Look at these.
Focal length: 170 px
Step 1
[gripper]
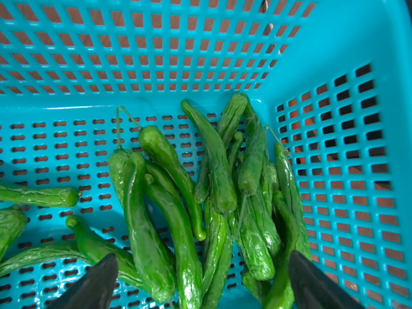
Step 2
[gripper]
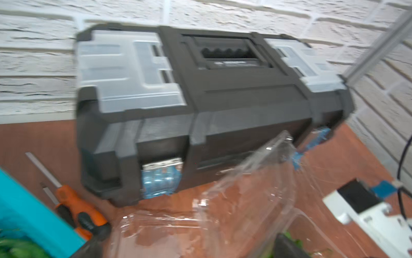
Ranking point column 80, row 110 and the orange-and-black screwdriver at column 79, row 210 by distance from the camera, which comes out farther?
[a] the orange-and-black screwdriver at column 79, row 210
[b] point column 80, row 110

[a]

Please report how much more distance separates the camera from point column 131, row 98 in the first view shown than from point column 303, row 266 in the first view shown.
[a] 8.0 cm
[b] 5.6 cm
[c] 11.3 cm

[a]

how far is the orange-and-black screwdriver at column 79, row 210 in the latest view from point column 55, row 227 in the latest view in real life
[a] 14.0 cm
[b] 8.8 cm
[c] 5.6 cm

[b]

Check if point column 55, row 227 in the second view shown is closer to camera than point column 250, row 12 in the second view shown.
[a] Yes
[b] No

[a]

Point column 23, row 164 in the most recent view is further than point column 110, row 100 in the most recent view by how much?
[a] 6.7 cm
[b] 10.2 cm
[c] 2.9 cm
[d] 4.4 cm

[b]

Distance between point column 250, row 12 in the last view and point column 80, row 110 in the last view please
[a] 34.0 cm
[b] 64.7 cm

[a]

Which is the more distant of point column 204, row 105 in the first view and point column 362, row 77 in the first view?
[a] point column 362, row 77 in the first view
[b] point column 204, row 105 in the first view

[b]

